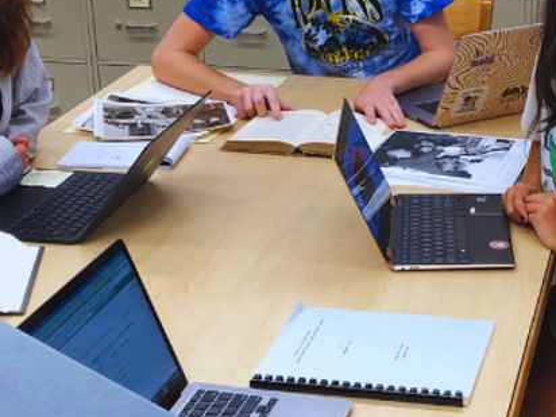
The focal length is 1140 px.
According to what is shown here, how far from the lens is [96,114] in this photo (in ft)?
7.80

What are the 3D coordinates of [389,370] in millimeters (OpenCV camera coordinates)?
(133, 192, 1369)

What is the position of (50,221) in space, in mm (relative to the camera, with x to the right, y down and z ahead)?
(-356, 20, 1877)

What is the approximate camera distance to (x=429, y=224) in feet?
5.88

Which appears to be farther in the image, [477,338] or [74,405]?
[477,338]

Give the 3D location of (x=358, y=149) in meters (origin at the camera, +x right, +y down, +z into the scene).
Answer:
(0.12, -0.09, 1.69)

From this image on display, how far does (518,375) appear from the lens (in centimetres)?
137

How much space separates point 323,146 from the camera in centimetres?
214

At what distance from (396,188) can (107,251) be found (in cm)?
82

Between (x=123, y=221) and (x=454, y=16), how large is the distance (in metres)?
1.32

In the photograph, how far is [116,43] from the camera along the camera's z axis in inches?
164

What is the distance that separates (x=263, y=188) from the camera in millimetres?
2008

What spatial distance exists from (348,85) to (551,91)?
752 mm

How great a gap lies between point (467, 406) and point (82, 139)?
122 centimetres

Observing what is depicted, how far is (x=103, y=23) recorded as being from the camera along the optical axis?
164 inches

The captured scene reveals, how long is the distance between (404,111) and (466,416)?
3.77ft

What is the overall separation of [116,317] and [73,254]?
0.56 m

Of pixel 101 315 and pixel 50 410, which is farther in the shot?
pixel 101 315

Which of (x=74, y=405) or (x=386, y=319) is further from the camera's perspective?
(x=386, y=319)

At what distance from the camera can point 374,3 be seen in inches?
103

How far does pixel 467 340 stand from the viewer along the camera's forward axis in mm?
1438

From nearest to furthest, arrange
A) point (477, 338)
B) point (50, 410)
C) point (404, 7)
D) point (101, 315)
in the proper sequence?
point (50, 410), point (101, 315), point (477, 338), point (404, 7)

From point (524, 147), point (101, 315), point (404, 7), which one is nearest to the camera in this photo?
point (101, 315)
